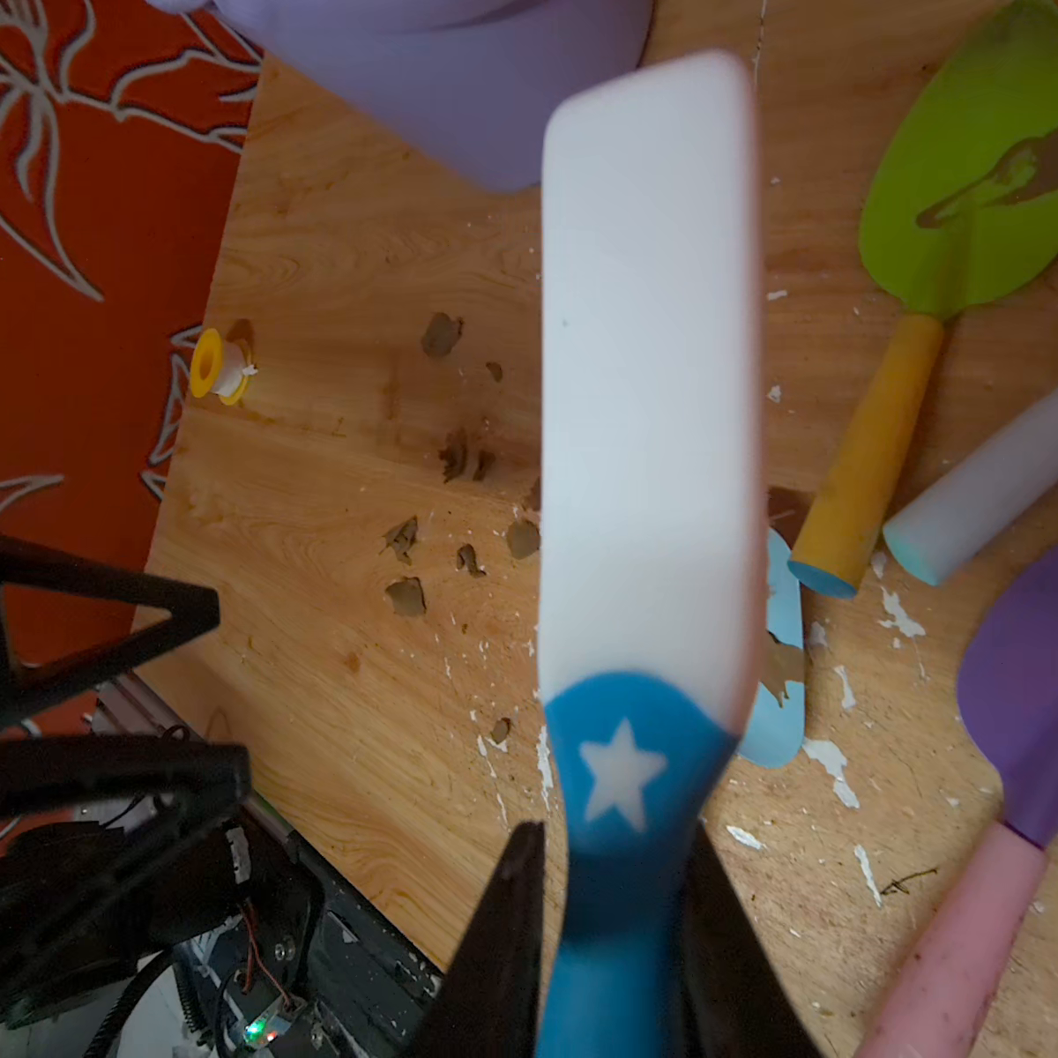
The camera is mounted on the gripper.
[request] Is the strip of image to the left of the wooden handle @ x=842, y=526 wider than the strip to its right?
1: yes
2: no
[reply] 1: yes
[request] If the wooden handle were pushed sideways toward the image's middle, would it go left or right?
1: right
2: left
[reply] 2: left
[request] If the photo were rotated 360 degrees, which side would the green trowel end up on, left or right?
1: left
2: right
[reply] 2: right
[request] Say the green trowel is blown leftward. Does it drift toward the middle or the edge of the image?
1: the middle
2: the edge
[reply] 1: the middle
